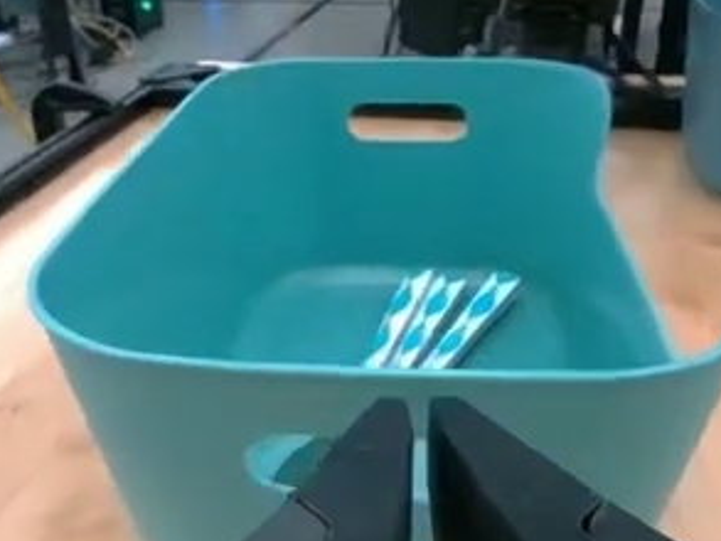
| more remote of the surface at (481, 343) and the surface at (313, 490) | The surface at (481, 343) |
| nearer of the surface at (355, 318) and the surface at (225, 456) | The surface at (225, 456) |
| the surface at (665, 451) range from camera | 18.9 cm |
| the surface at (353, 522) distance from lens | 6.9 cm |
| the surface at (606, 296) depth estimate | 34.9 cm |
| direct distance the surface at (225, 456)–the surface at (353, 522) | 12.2 cm |
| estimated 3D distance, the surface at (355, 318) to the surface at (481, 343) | 6.6 cm |
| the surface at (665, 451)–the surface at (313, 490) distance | 13.9 cm |
